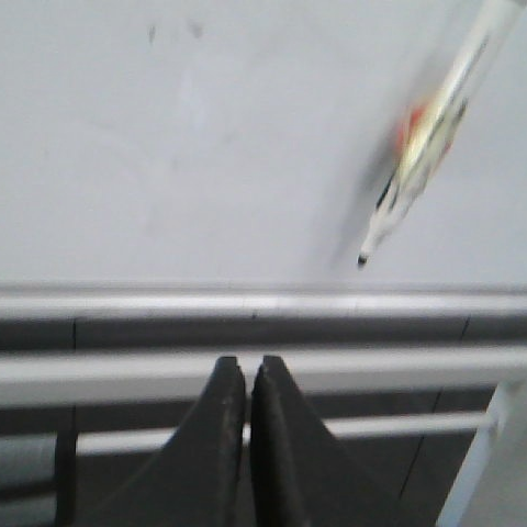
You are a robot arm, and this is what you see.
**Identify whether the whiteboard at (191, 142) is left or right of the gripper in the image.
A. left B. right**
A.

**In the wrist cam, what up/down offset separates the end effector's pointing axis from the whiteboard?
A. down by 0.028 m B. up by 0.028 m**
B.

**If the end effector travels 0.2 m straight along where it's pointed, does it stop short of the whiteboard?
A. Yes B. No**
B.

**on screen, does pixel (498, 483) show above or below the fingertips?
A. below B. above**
A.

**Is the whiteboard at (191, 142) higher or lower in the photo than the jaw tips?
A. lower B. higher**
B.

